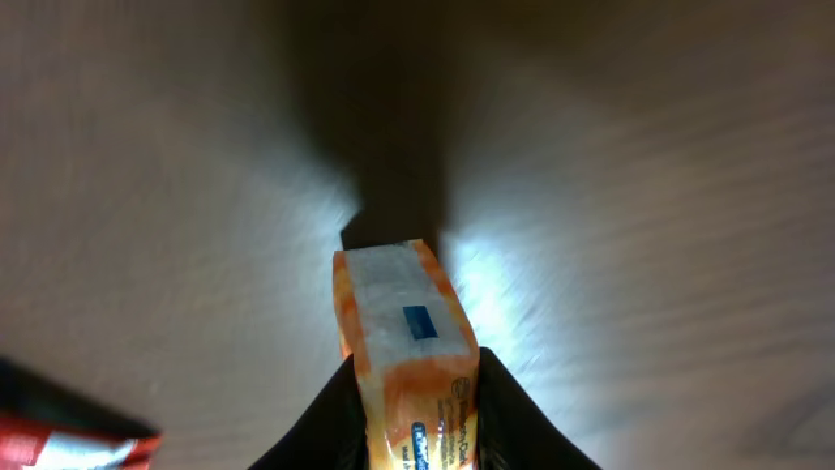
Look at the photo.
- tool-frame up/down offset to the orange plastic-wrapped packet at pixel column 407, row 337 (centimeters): up 2
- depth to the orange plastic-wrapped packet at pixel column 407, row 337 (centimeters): 8
